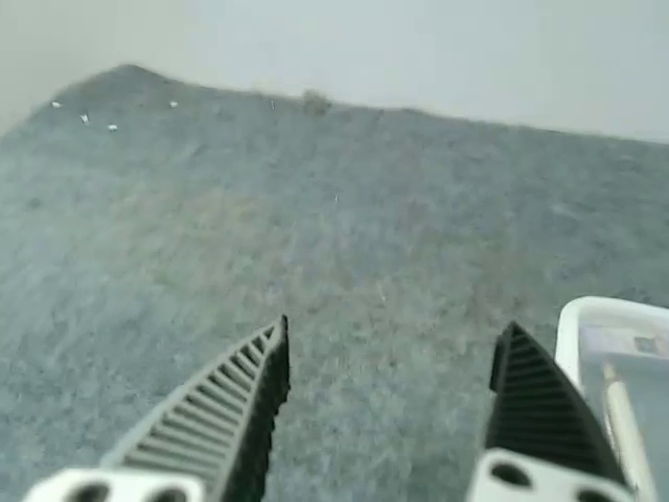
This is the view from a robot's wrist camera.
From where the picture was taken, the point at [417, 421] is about 249mm away.
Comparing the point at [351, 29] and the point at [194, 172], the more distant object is the point at [351, 29].
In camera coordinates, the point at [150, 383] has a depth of 262mm.
